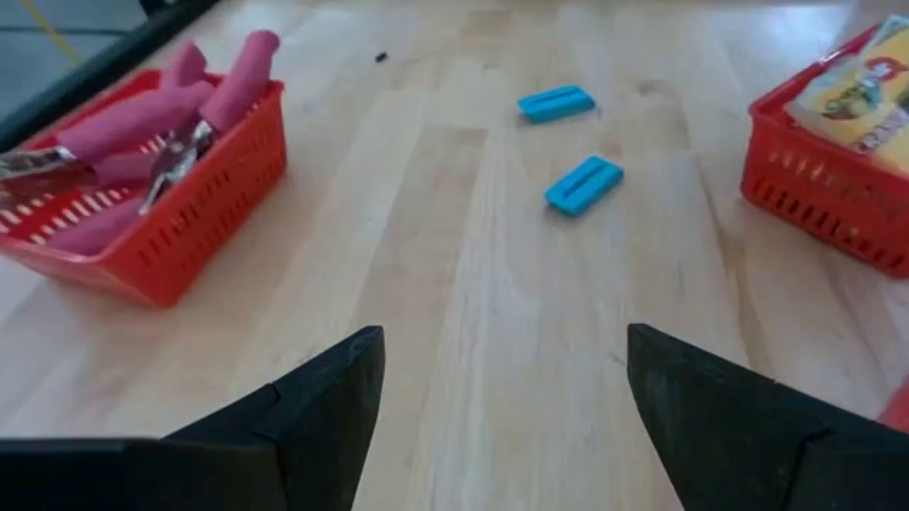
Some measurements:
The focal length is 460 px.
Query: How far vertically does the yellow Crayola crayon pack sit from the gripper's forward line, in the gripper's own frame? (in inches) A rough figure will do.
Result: 2 in up
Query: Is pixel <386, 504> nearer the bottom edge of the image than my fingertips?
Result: yes
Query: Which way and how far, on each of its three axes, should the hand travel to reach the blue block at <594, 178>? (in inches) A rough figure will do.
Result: 3 in to the right / 0 in up / 7 in forward
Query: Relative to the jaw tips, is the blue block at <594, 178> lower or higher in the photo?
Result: higher
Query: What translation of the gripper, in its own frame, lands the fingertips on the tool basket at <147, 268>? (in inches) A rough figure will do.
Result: 6 in to the left / 1 in down / 4 in forward
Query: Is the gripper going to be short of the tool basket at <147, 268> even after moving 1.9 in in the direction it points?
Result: yes
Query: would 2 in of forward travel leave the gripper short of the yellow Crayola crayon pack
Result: yes
